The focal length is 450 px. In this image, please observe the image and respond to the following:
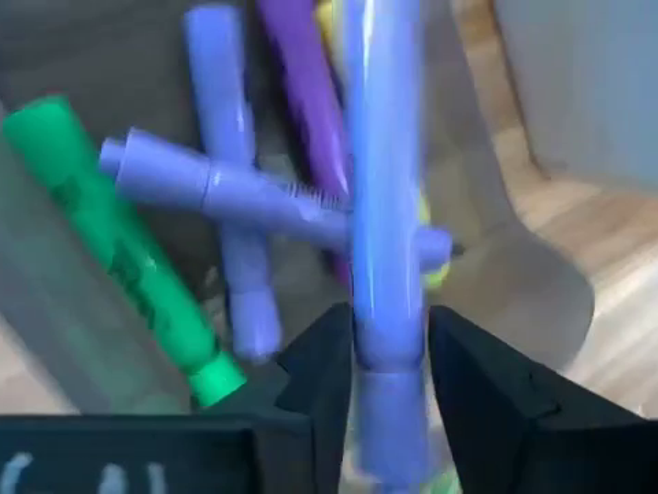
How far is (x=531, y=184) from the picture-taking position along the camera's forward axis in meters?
0.217

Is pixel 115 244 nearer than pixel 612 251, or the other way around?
pixel 115 244

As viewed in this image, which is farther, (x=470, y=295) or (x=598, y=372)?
(x=598, y=372)

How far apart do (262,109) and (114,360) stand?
0.104 metres

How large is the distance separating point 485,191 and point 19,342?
0.635 feet

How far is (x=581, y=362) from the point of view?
255 millimetres

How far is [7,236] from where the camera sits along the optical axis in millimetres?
143

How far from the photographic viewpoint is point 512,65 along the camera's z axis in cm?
20.1

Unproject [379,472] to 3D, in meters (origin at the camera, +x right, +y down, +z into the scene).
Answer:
(0.011, 0.050, 0.097)

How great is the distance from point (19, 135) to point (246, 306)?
81mm

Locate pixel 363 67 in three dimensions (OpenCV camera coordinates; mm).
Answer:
(7, -38, 93)

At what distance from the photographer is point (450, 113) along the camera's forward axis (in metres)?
0.193

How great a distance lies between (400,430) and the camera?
0.096 m

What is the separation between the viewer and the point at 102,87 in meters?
0.144

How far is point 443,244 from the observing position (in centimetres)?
15.6

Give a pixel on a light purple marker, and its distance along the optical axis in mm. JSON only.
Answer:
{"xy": [381, 206], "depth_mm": 93}

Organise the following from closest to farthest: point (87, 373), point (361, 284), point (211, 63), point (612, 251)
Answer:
point (361, 284)
point (211, 63)
point (87, 373)
point (612, 251)
